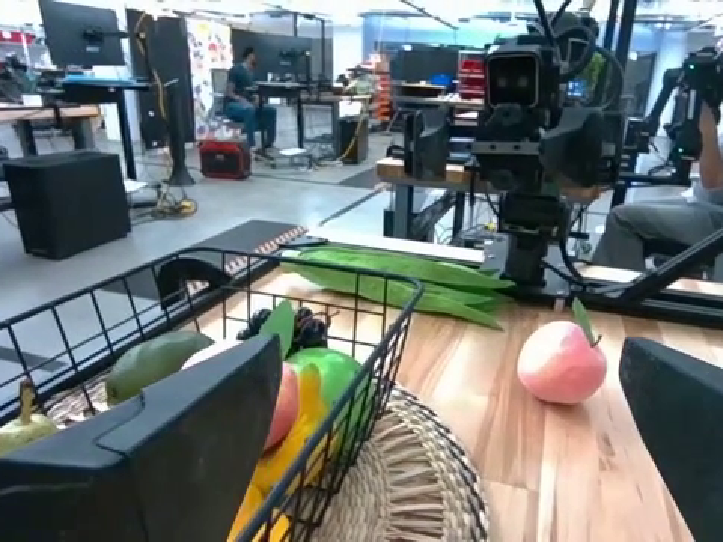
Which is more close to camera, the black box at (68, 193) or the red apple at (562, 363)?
The red apple.
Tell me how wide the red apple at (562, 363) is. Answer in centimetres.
7.1 centimetres wide.
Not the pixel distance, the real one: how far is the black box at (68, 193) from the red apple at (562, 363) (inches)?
Around 126.7 inches, point to point.
